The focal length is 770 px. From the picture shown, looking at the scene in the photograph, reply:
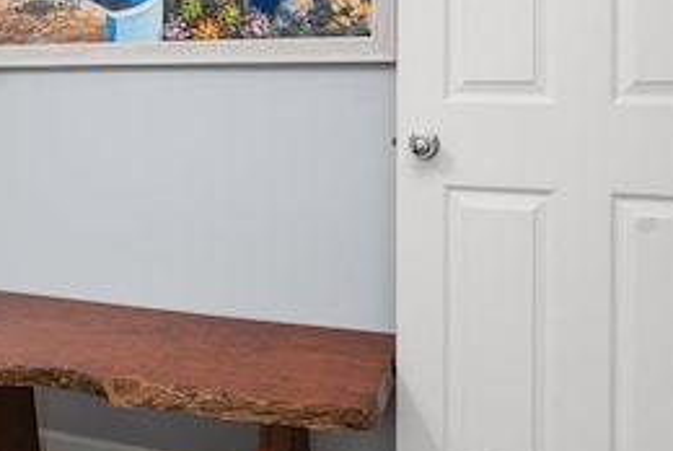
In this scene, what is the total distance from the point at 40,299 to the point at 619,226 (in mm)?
1586

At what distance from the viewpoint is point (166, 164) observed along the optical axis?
83.8 inches

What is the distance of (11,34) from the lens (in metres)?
2.20

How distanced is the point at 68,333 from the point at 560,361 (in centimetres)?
116

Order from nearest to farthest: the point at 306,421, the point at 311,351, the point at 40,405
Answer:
the point at 306,421 < the point at 311,351 < the point at 40,405

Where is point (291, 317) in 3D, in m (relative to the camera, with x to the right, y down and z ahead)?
(-0.12, 0.23, 2.06)

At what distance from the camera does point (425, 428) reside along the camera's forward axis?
72.5 inches

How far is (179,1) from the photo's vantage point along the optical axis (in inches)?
79.0

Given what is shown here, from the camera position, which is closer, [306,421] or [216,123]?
[306,421]

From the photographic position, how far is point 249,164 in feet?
6.72

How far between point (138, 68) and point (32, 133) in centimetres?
42

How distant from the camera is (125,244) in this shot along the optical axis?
2.19 meters

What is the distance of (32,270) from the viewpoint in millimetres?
2314

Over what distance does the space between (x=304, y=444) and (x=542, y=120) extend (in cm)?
96

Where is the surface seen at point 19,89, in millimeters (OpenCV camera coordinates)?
(-948, -410, 2257)

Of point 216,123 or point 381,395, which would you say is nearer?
point 381,395

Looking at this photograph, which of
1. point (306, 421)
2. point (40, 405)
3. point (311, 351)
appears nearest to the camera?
point (306, 421)

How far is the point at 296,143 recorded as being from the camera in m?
2.00

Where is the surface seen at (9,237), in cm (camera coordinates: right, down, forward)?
(-99, 3, 233)

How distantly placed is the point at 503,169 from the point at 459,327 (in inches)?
14.6

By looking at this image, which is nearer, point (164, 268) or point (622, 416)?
point (622, 416)

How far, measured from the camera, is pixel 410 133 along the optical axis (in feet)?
5.80

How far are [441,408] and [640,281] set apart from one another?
522 mm
